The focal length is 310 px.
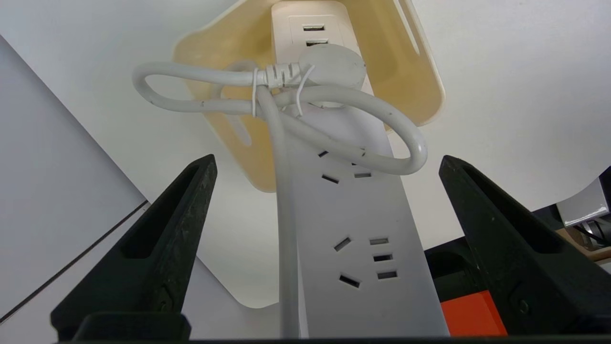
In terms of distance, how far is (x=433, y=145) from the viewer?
0.953 ft

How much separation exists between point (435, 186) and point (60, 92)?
0.415 meters

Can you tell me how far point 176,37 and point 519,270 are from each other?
12.49 inches

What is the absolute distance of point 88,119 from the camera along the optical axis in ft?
1.131

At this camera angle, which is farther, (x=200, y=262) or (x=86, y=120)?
(x=200, y=262)

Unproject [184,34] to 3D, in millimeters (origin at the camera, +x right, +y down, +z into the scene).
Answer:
(-114, -132, 289)

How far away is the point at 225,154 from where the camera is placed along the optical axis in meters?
0.335

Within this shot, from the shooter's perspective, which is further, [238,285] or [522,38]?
[238,285]

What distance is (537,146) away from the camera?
27.3 cm

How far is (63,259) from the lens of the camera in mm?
270

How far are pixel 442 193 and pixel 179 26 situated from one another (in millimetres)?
302

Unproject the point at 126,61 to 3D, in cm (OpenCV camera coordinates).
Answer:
(-18.1, -11.4, 30.9)

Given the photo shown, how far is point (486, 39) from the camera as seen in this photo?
0.807 feet

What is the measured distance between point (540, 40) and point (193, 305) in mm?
435

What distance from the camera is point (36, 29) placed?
31.2cm

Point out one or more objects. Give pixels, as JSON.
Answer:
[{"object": "long white rectangular power strip", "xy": [358, 215]}, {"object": "looped cord", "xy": [401, 126]}]

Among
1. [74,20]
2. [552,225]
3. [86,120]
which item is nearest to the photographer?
[74,20]

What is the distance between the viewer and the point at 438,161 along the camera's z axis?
0.970ft
